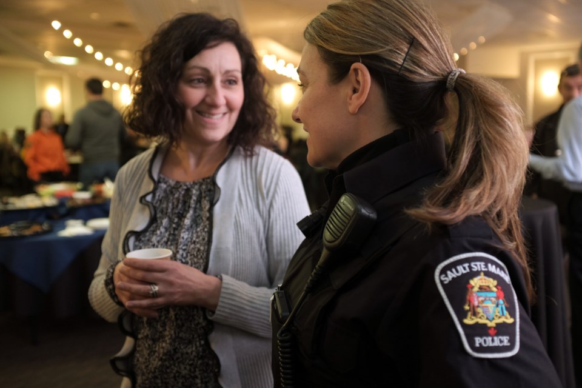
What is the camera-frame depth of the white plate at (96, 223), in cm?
342.4
